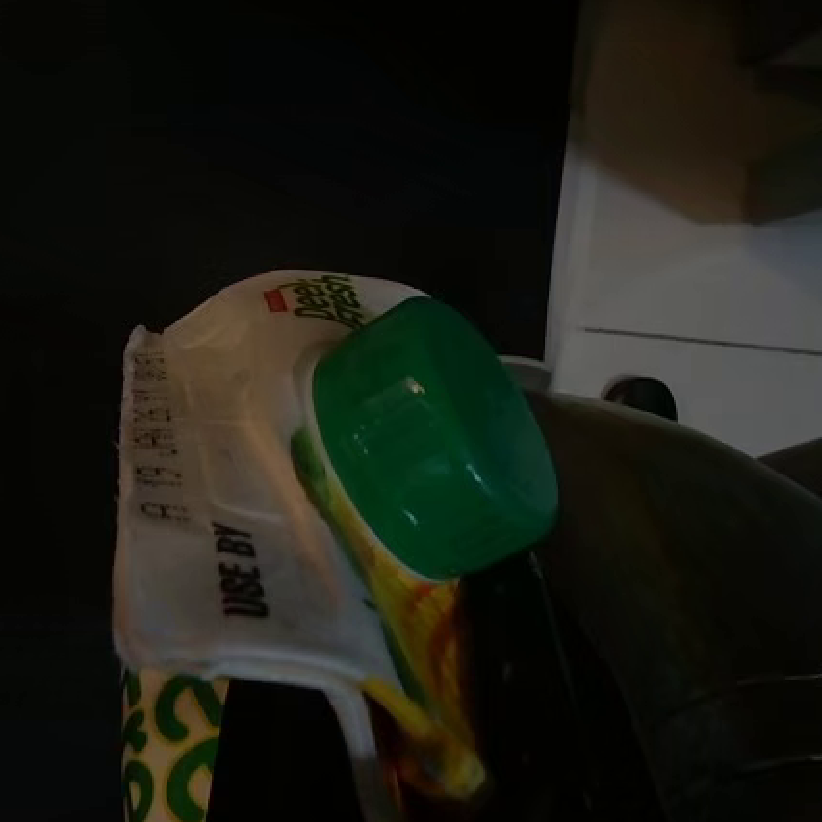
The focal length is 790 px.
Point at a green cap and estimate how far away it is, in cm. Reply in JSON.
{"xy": [426, 439], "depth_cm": 6.7}
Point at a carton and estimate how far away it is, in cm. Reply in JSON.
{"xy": [247, 561], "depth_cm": 6.5}
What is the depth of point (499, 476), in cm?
6.8
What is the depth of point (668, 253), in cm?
59.8
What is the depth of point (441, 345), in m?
0.07
